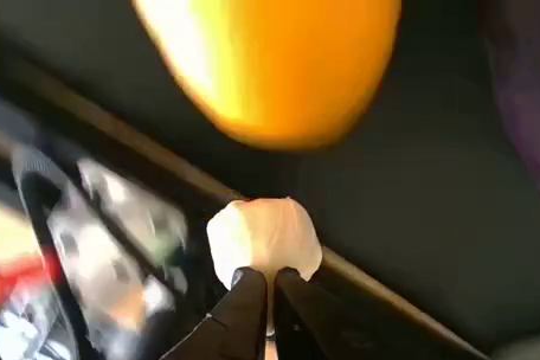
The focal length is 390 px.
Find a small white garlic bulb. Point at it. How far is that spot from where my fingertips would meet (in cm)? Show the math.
Where the fingertips would meet: pixel (269, 284), depth ≈ 11.0 cm
Small white garlic bulb: pixel (264, 240), depth ≈ 11.2 cm
Forward = object depth - fingertip depth = 11.2 - 11.0 = 0.2 cm
Right of the fingertips ≈ -0.1 cm
Down from the fingertips ≈ -1.2 cm
Total distance = √(forward² + right² + down²) = √(0.2² + (-0.1)² + (-1.2)²) = 1.2 cm
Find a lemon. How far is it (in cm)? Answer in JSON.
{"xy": [269, 65], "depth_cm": 8.0}
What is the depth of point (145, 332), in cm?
16.7
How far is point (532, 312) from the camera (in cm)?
21.4
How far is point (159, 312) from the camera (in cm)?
17.0
